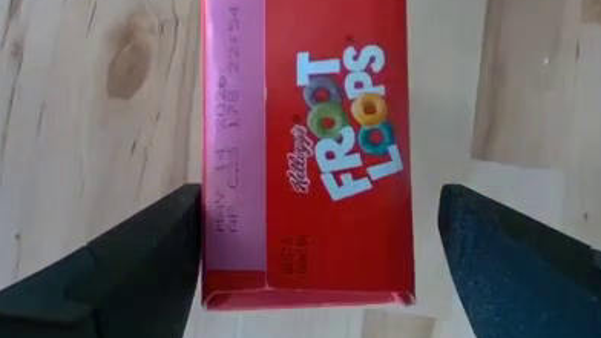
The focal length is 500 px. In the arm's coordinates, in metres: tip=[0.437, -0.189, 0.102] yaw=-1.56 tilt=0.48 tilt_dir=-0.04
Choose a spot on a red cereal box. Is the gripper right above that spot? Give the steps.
Red cereal box: at (303, 127)
Spot straight below the gripper: (330, 210)
Error right in the image: about -0.007 m
Error up in the image: about 0.016 m
Image right, in the arm's axes = (cos(yaw), sin(yaw)) = (cos(-1.56), sin(-1.56)) = (0.011, -1.000)
Image up, in the arm's axes = (-sin(yaw), cos(yaw)) = (1.000, 0.011)
Move = error right * image right + error up * image up = -0.007 * (0.011, -1.000) + 0.016 * (1.000, 0.011) = (0.016, 0.007) m
New position = tip + move = (0.437, -0.189) + (0.016, 0.007) = (0.453, -0.182) m
Length of the move = sqrt(0.016^2 + 0.007^2) = 0.017 m
Lined up (within 0.02 m)? 0.017 < 0.02, so yes
